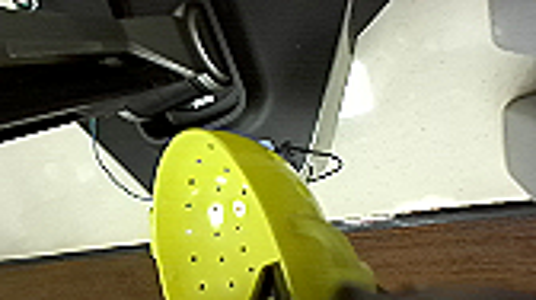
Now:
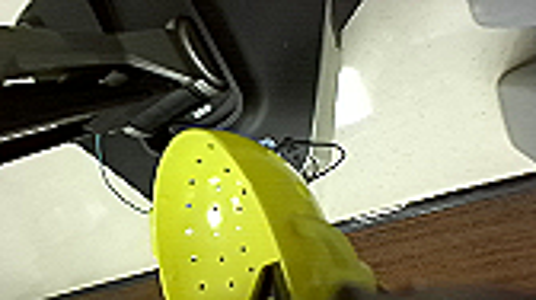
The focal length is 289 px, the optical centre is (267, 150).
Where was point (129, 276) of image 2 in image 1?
[112, 247]
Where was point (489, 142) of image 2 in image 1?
[486, 165]
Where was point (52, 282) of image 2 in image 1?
[35, 241]
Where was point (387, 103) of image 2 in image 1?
[391, 113]
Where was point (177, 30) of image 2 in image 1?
[185, 18]
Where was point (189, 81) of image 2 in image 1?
[193, 75]
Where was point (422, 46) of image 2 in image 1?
[436, 60]
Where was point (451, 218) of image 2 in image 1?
[435, 234]
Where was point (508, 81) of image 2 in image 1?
[517, 108]
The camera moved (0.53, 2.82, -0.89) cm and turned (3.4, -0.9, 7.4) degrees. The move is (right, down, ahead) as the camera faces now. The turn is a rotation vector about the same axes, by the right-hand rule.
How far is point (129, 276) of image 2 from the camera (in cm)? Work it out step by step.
Same point in image 1: (112, 247)
Lens distortion: small
Without the rotation = (112, 247) rotated by (-3.4, 0.9, -7.4) degrees = (129, 285)
Shift in y = 285 - 276 = 9 px, too small to triangulate
Depth ≈ 118.2 cm
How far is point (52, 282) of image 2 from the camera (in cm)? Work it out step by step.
Same point in image 1: (35, 241)
Lens distortion: small
Without the rotation = (35, 241) rotated by (-3.4, 0.9, -7.4) degrees = (52, 288)
Shift in y = 288 - 282 = 6 px, too small to triangulate
Depth ≈ 133.6 cm
